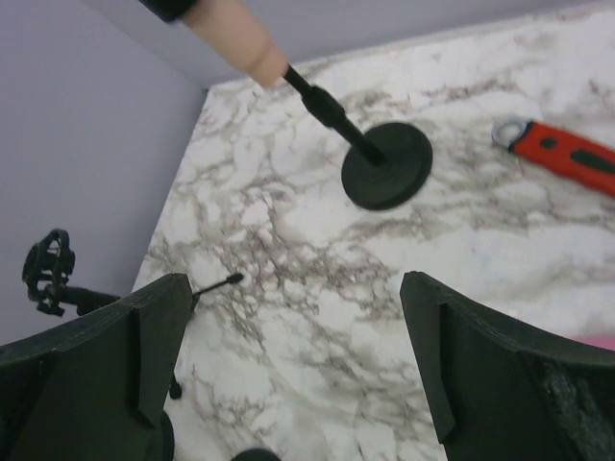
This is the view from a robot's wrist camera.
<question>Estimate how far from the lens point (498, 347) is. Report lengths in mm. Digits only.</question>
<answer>73</answer>
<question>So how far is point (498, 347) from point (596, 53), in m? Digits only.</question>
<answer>0.394</answer>
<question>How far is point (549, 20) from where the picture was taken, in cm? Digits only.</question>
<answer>37.6</answer>
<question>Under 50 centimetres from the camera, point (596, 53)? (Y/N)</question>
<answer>Y</answer>
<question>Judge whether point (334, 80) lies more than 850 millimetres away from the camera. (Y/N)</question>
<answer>N</answer>
